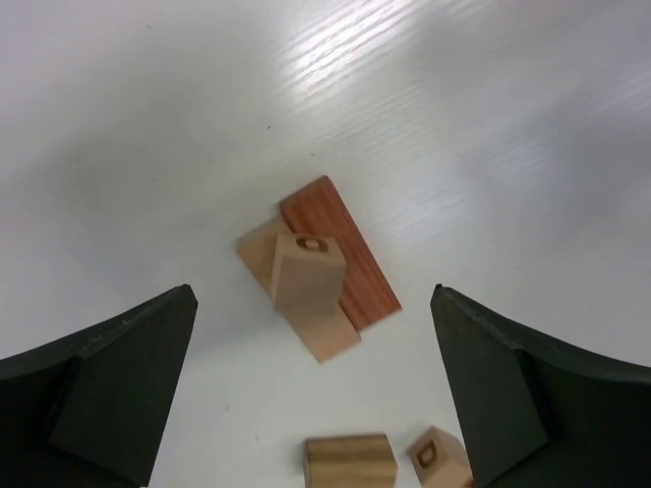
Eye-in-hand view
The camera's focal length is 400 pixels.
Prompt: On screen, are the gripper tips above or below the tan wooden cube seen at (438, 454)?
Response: In the image, the gripper tips are above the tan wooden cube seen at (438, 454).

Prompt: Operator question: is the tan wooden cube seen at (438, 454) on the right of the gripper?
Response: yep

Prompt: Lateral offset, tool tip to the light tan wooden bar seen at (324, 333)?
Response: The side-to-side move that centers the gripper on the light tan wooden bar seen at (324, 333) is 0.004 m right.

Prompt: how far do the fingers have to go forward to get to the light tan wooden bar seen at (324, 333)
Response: The approach depth from the fingertips to the light tan wooden bar seen at (324, 333) is about 0.026 m.

